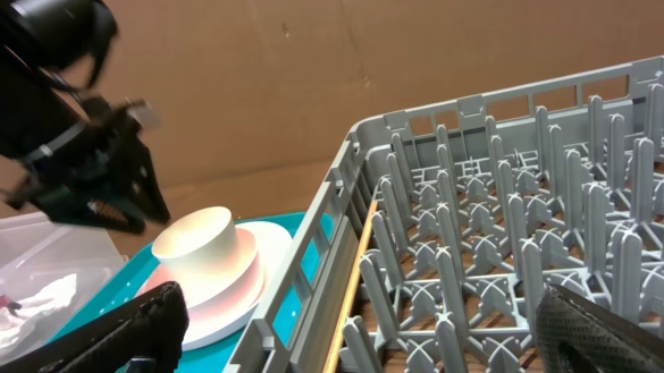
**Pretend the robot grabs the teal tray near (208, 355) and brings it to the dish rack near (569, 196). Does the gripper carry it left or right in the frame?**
Right

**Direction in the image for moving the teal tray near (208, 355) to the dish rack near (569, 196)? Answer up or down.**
Up

